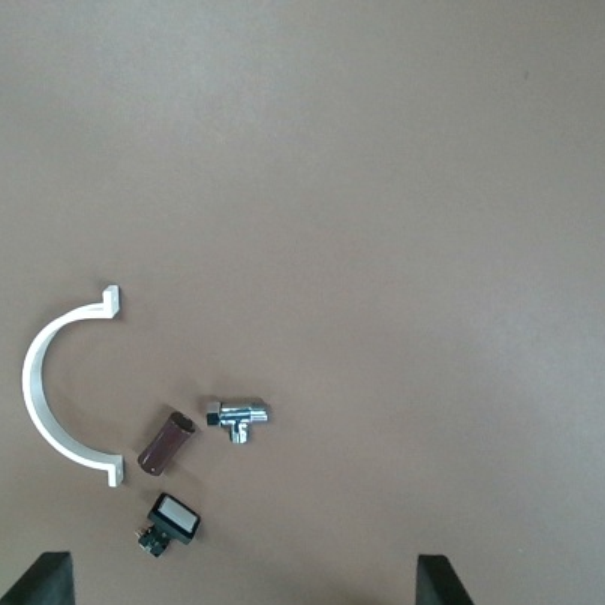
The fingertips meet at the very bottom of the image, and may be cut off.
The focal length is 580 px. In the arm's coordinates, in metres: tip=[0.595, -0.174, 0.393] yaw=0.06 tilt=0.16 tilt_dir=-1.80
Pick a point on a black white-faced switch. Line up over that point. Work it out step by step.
Black white-faced switch: pixel (174, 521)
Spot straight below the gripper: (289, 331)
Gap right in the picture: about -0.117 m
Gap up in the picture: about -0.188 m
Picture right, in the arm's axes = (cos(yaw), sin(yaw)) = (cos(0.06), sin(0.06)) = (0.998, 0.060)
Picture up, in the arm's axes = (-sin(yaw), cos(yaw)) = (-0.060, 0.998)
Move = gap right * picture right + gap up * picture up = -0.117 * (0.998, 0.060) + (-0.188) * (-0.060, 0.998) = (-0.105, -0.195) m
New position = tip + move = (0.595, -0.174) + (-0.105, -0.195) = (0.490, -0.369) m
Length of the move = sqrt((-0.105)^2 + (-0.195)^2) = 0.221 m
Lined up before the move (within 0.02 m)? 0.221 >= 0.02, so no
